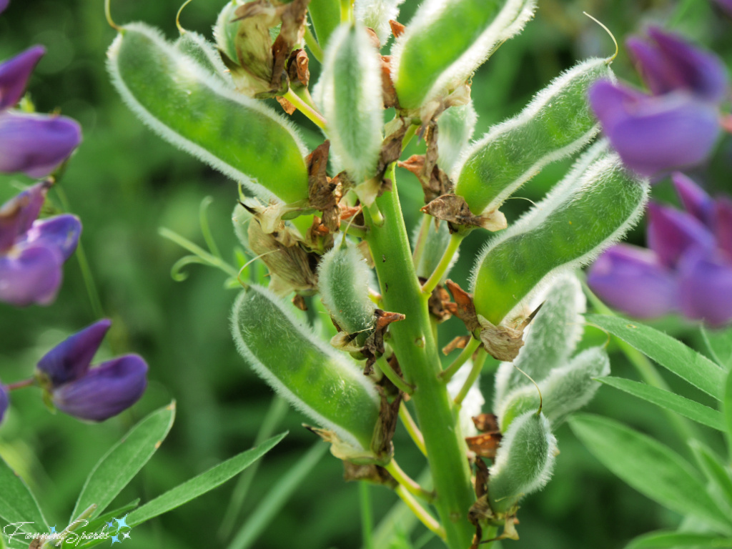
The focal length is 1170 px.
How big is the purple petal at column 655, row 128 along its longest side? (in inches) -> about 0.5 in
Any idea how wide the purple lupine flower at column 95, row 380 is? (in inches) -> about 0.6 in
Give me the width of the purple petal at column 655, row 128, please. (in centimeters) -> about 0.9 cm
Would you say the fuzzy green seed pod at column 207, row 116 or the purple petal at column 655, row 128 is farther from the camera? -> the fuzzy green seed pod
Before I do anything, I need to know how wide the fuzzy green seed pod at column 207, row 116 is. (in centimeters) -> about 1.1 cm
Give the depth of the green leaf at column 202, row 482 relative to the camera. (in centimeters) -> about 16.8 cm
